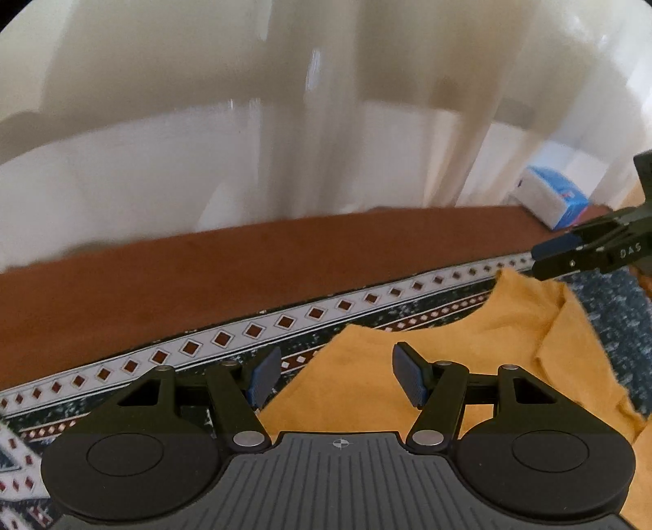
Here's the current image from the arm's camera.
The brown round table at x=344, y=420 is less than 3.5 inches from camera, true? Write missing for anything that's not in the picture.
missing

What distance is the white curtains at x=285, y=122 from the camera at? In inches, please. Write missing for anything that's not in the picture.
8.2 inches

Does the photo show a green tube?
Nope

Locate a yellow T-shirt and estimate the distance from the camera (inches). Write missing for anything that's not in the picture.
x=366, y=370, 7.0 inches

Out of the spot at x=305, y=402 and the spot at x=481, y=387, which is closer in?
The spot at x=481, y=387

Find the patterned rug and give the pixel. Write missing for anything that's not in the picture.
x=228, y=347

